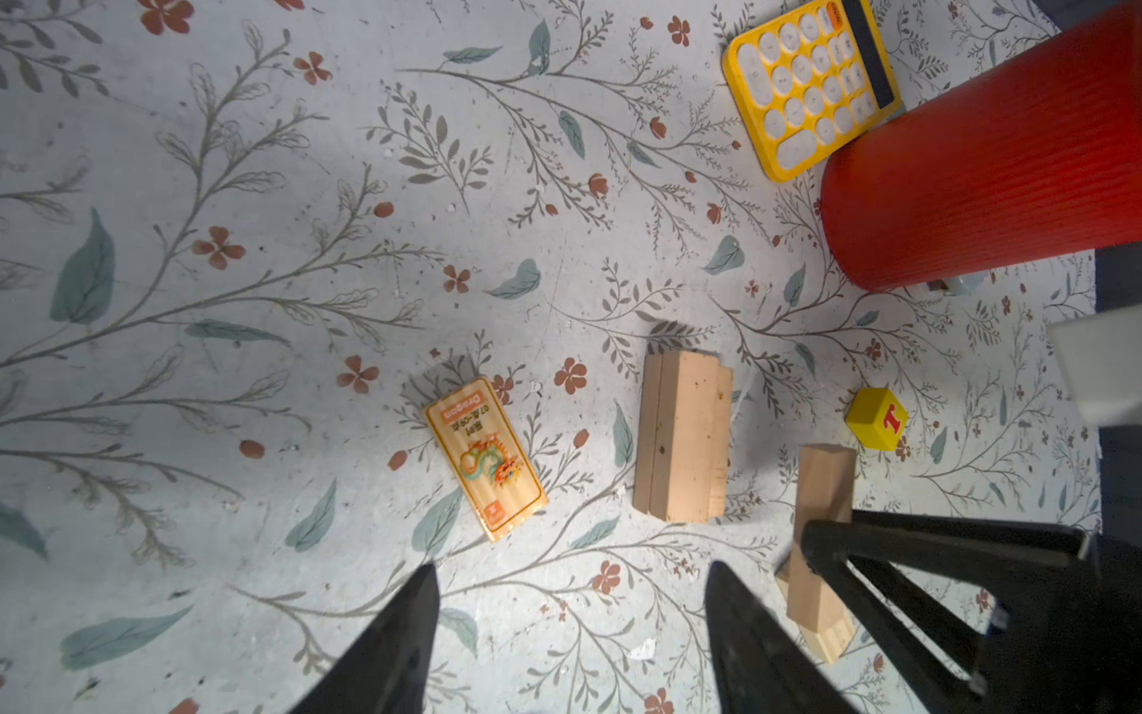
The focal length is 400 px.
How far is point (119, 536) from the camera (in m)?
0.131
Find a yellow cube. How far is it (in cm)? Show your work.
Location: (878, 417)
Edges: (865, 446), (889, 390)
Size in the image = sqrt((889 - 865)^2 + (446 - 390)^2) = 61 px
Real size: about 3.9 cm
Distance from the camera = focal length * real size / size in the image = 400 * 3.9 / 61 = 25.6 cm
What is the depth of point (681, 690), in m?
0.216
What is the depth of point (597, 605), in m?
0.199
